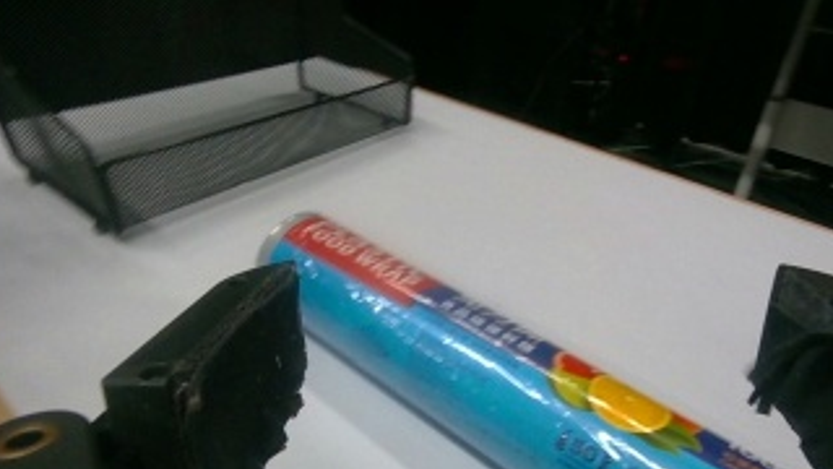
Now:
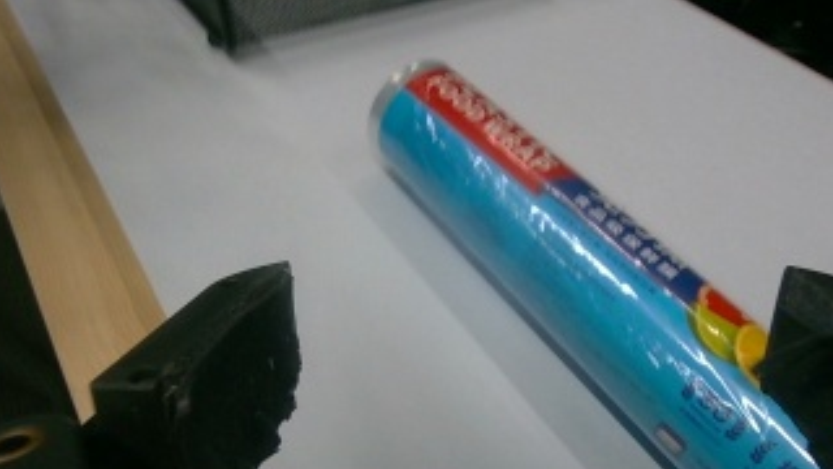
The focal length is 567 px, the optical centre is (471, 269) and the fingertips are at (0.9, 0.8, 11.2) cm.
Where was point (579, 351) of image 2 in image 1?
[470, 433]
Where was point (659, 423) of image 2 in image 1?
out of view
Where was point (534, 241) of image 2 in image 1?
[413, 346]
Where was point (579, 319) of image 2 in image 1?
[462, 405]
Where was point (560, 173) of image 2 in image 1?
[427, 284]
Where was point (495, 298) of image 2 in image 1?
[395, 406]
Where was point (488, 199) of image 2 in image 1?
[368, 319]
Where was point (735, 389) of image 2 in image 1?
[595, 430]
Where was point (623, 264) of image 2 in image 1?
[488, 349]
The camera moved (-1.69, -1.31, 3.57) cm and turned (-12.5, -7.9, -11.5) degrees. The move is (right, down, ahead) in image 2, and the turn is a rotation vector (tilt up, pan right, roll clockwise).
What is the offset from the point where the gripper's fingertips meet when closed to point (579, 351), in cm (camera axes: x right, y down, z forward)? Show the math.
Match in image 1: (470, 433)
Lens distortion: small
With the camera's turn undone = (470, 433) rotated by (12.5, 7.9, 11.5) degrees = (527, 311)
Disparity in x = 527 − 579 = -52 px
Pixels from centre = 527 − 471 = 56 px
Depth = (focal length × move right − pixels from centre × move ahead) ÷ disparity = (567 × (-1.69) − 56 × 3.57) ÷ (-52) = (-958.23 − 199.92) ÷ (-52) = -1158.15 ÷ (-52) = 22.3 cm
Right of the camera = (x − centre x) × depth ÷ focal length = (579 − 471) × 22.3 ÷ 567 = 4.2 cm
Down from the camera = (y − centre y) × depth ÷ focal length = (351 − 269) × 22.3 ÷ 567 = 3.2 cm
From the fingertips = (right, down, depth) − fingertips = (4.2, 3.2, 22.3) − (0.9, 0.8, 11.2) = (3.3, 2.4, 11.1) cm
Between the fingers? no
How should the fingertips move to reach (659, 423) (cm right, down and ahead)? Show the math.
Match in image 1: out of view, so can't triangulate
Estimated depth ≈ 19.9 cm
Right of the camera = (x − centre x) × depth ÷ focal length = (659 − 471) × 19.9 ÷ 567 = 6.6 cm
Down from the camera = (y − centre y) × depth ÷ focal length = (423 − 269) × 19.9 ÷ 567 = 5.4 cm
From the fingertips = (right, down, depth) − fingertips = (6.6, 5.4, 19.9) − (0.9, 0.8, 11.2) = (5.7, 4.6, 8.7) cm
Between the fingers? no
